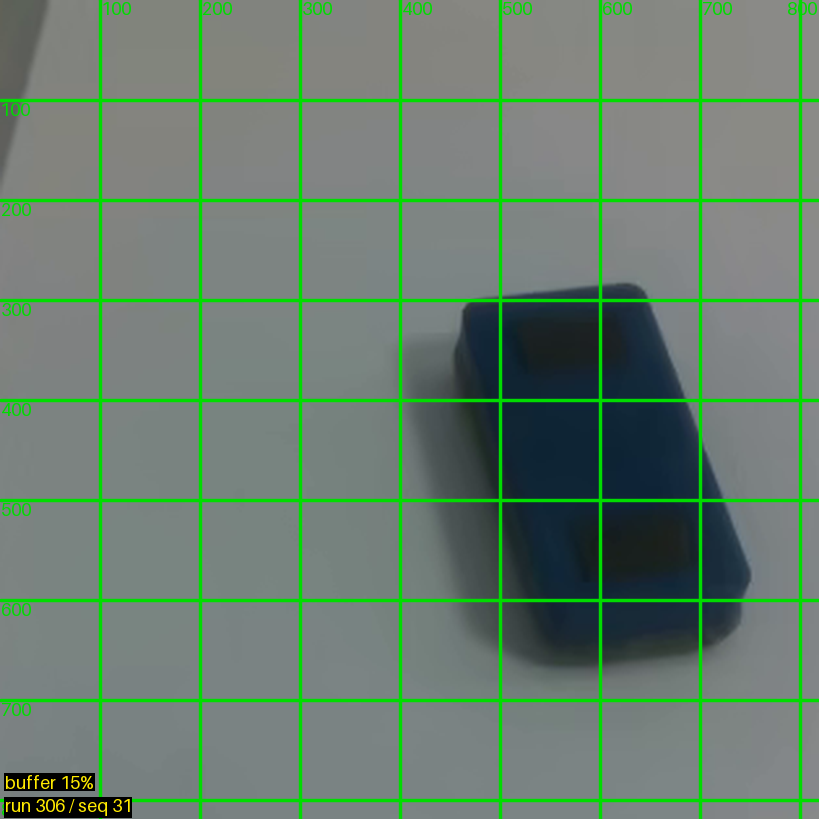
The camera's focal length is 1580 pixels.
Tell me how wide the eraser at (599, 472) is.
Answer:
I'd say 5.8 cm.
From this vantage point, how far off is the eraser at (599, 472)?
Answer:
It's roughly 43.1 cm from the lens.
